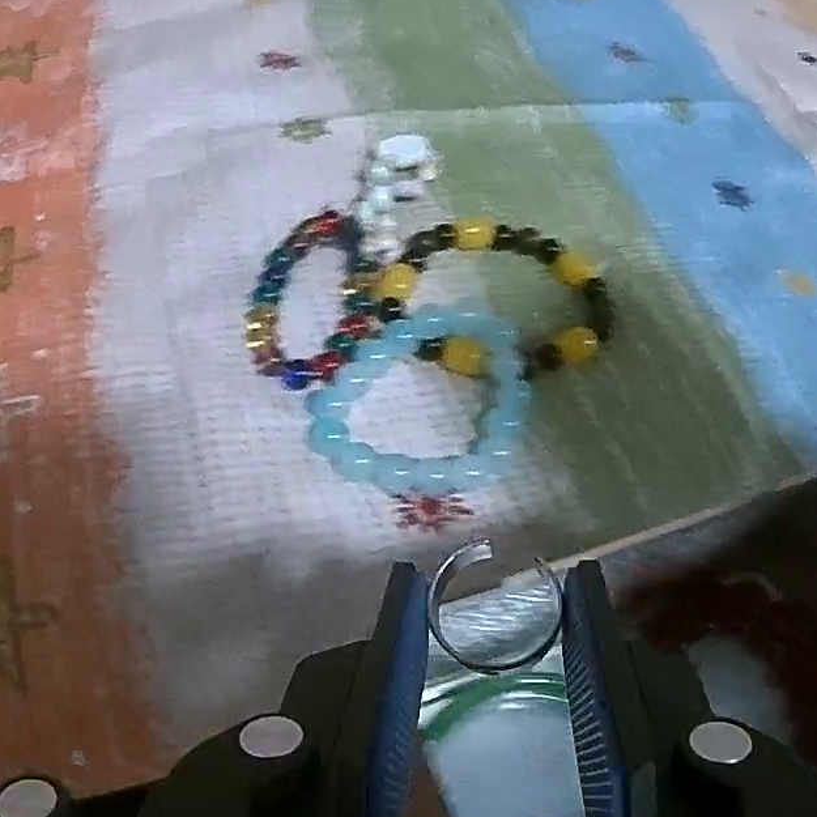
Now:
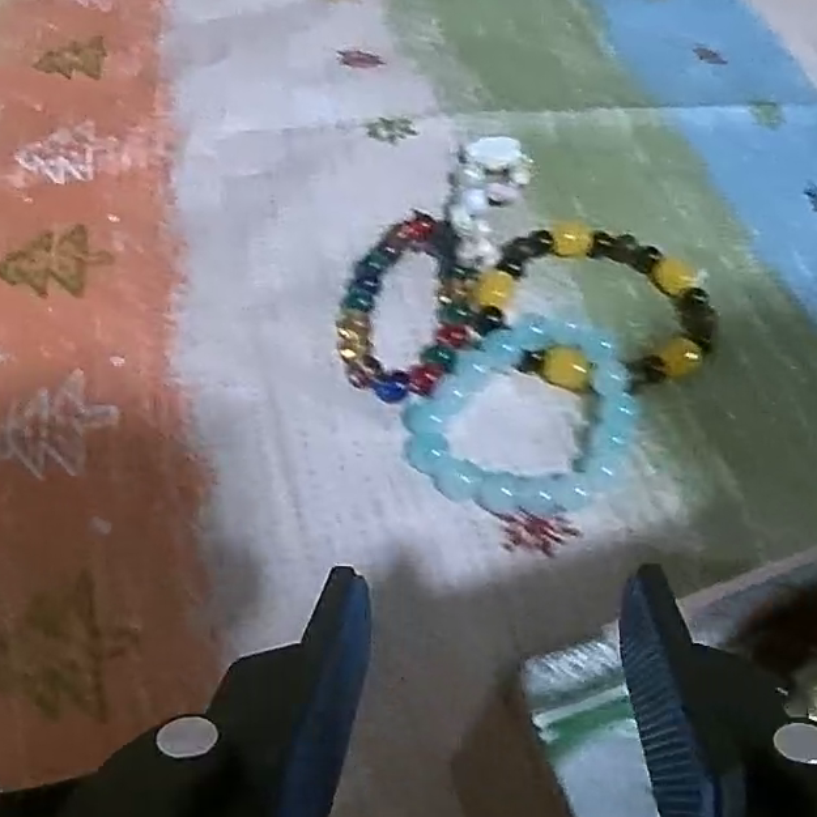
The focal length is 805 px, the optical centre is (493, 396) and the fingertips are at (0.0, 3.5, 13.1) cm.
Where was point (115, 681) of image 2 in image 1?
[34, 653]
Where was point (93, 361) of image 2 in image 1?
[17, 354]
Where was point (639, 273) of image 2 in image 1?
[541, 265]
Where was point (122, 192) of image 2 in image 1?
[49, 192]
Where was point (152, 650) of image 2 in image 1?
[67, 624]
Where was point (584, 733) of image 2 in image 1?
[467, 709]
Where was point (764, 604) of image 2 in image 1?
[651, 579]
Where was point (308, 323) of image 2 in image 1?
[220, 315]
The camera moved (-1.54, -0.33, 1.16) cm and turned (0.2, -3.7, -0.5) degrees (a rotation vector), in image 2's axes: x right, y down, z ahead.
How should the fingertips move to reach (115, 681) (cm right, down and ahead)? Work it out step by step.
In image 1: (34, 653)
Lens distortion: too large to triangulate
Estimated depth ≈ 17.2 cm
Right of the camera ≈ -9.2 cm
Down from the camera ≈ 7.0 cm
From the fingertips = (right, down, depth) - fingertips = (-9.2, 7.0, 17.2) - (0.0, 3.5, 13.1) = (-9.2, 3.5, 4.1) cm
Would the fingertips close on that exact spot? no
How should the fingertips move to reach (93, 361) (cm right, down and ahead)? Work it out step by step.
In image 1: (17, 354)
Lens distortion: too large to triangulate
Estimated depth ≈ 22.7 cm
Right of the camera ≈ -12.4 cm
Down from the camera ≈ -1.1 cm
From the fingertips = (right, down, depth) - fingertips = (-12.4, -1.1, 22.7) - (0.0, 3.5, 13.1) = (-12.4, -4.6, 9.6) cm
Would the fingertips close on that exact spot? no
